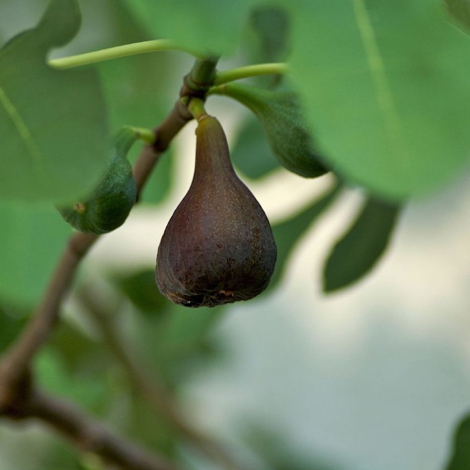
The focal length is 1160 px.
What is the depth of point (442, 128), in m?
0.31
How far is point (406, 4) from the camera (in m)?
0.34
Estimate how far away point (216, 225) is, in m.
0.39
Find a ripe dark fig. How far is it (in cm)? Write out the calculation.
Position in the image: (214, 233)
Edge pixels: (212, 306), (218, 121)
Size in pixels = √((218 - 212)² + (306 - 121)²) = 185 px
Real size ≈ 6.3 cm
Depth = focal length × real size / size in pixels = 1160 × 6.3 / 185 = 39.5 cm
